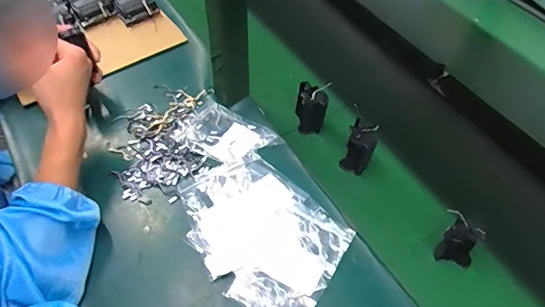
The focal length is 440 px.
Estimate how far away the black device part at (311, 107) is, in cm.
67.8
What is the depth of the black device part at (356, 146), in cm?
63.3
